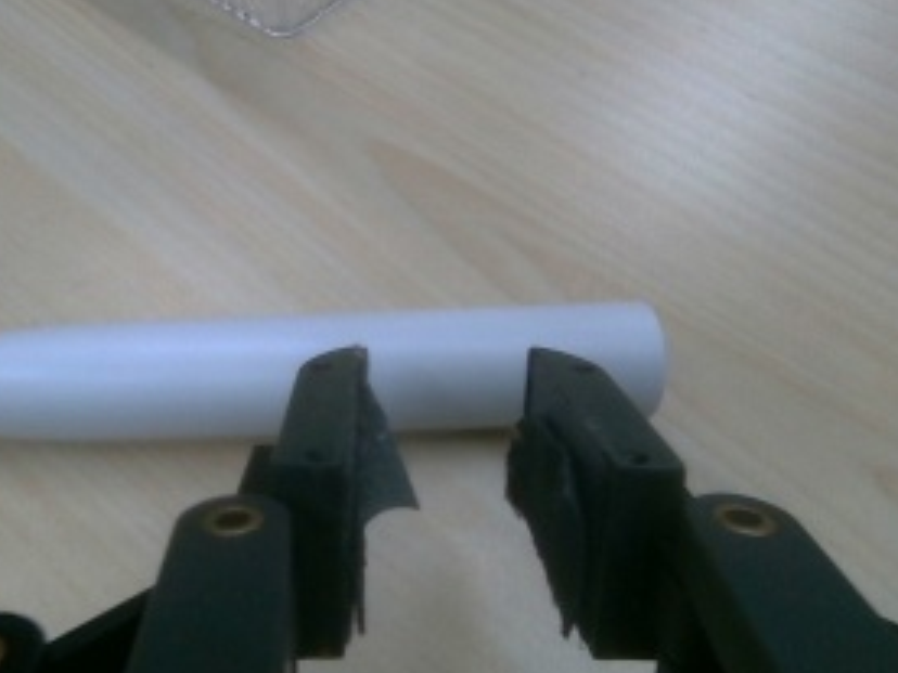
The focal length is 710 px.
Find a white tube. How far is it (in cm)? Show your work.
Position in the image: (144, 382)
Endpoints: (176, 321), (181, 435)
Span in the image = sqrt((181 - 176)**2 + (435 - 321)**2) = 114 px
Real span ~ 2.4 cm
Depth = focal length * real span / span in the image = 710 * 2.4 / 114 = 14.9 cm
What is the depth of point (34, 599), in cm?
14.1
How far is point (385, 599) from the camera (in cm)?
14.2
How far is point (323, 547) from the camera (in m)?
0.075
